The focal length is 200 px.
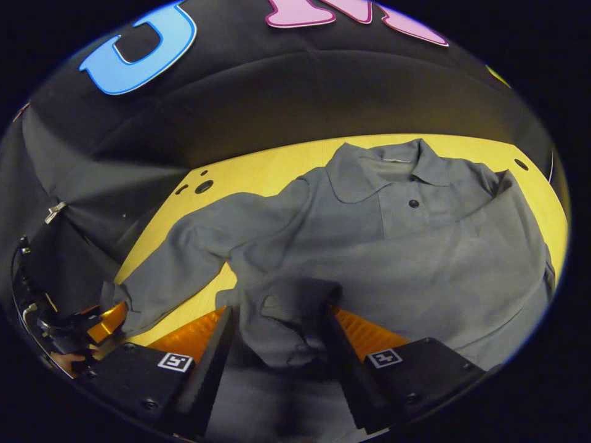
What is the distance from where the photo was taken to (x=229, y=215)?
0.959ft

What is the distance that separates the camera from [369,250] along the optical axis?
8.09 inches

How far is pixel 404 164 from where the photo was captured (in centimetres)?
28.4

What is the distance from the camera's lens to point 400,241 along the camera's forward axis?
20.2 centimetres

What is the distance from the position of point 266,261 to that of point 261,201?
0.374ft

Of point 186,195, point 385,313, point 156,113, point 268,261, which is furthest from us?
point 186,195

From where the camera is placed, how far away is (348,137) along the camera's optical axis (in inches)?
15.82

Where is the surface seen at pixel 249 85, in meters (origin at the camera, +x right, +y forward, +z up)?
(-0.073, 0.273, 0.282)

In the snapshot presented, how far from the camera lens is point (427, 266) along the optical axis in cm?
17.5

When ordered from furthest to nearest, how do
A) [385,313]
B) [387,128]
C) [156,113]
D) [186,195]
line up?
[186,195] > [387,128] > [156,113] > [385,313]

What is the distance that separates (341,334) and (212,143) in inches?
18.17

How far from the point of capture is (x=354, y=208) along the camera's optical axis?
0.260m

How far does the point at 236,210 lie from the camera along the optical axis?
0.295 meters

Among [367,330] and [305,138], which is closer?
[367,330]

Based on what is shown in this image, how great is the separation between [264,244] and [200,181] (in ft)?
1.064

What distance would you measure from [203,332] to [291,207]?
0.734ft

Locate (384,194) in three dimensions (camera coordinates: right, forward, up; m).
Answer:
(0.127, 0.260, 0.044)

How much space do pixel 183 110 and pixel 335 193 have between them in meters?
0.346

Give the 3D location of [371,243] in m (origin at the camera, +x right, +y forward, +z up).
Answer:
(0.086, 0.211, -0.027)

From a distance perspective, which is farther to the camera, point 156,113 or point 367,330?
point 156,113

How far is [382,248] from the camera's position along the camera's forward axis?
0.203m

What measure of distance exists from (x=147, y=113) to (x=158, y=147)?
11.2 centimetres

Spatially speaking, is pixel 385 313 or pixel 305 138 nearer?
pixel 385 313
